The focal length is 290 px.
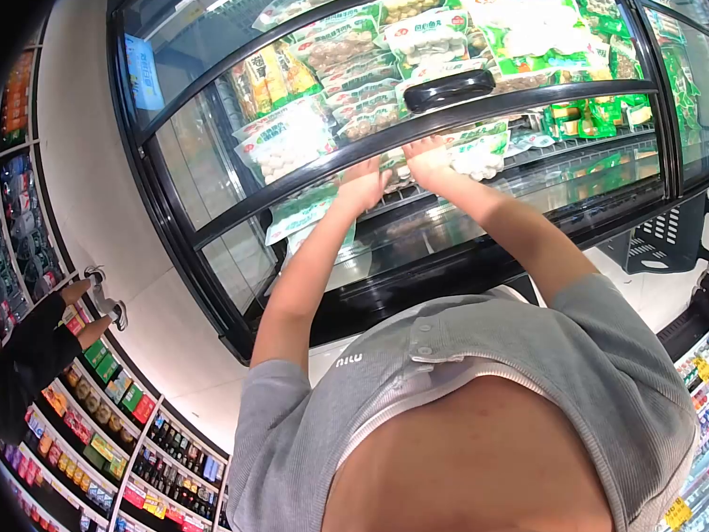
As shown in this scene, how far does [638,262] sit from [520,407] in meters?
1.143

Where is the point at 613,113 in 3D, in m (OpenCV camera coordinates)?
(0.710, -0.469, 0.489)

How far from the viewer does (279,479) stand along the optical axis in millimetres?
163

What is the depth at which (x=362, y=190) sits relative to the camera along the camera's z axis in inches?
18.58

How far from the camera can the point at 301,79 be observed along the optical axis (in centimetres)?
59.6

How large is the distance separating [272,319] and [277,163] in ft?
1.328

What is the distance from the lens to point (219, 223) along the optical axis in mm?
406

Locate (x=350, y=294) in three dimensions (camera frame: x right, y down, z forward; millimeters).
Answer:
(-7, 44, 452)

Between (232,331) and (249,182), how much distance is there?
358 mm

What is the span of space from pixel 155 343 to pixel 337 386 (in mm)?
2059

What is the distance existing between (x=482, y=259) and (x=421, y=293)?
0.344ft

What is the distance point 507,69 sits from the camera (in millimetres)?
265

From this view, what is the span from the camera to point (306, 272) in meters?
0.372

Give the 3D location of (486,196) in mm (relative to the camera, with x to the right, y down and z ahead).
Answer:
(175, -96, 355)

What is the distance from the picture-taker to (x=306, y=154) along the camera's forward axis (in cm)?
60.8

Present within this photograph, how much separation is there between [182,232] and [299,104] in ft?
1.162

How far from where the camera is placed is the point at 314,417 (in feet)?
0.677

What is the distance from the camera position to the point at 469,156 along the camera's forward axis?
1.813 ft
